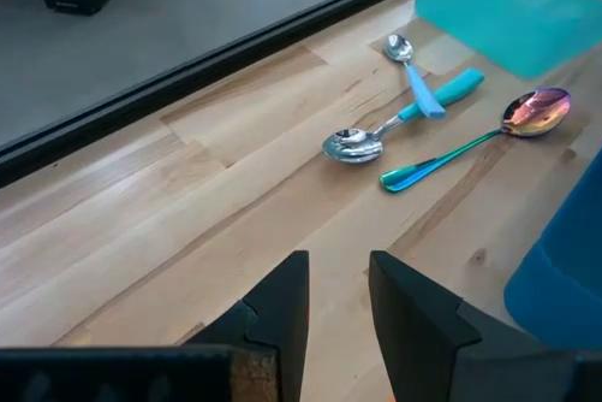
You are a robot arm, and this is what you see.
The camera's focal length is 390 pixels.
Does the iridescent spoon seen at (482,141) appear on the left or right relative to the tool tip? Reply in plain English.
The iridescent spoon seen at (482,141) is positioned to the gripper's right.
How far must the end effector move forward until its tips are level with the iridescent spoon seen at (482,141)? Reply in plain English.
Moving straight along its axis, the tool tip reaches the level of the iridescent spoon seen at (482,141) after 23.3cm.
